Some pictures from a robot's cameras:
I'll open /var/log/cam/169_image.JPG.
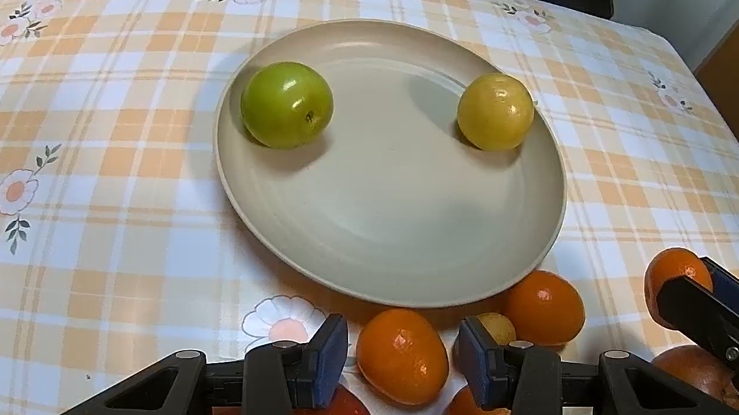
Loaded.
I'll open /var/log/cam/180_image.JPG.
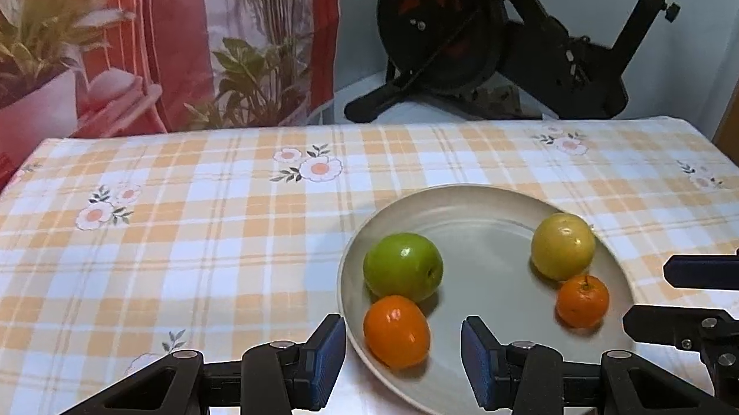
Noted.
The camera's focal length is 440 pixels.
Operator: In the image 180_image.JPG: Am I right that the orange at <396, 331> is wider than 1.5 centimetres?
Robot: yes
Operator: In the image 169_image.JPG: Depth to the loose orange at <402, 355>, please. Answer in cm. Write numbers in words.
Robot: sixteen centimetres
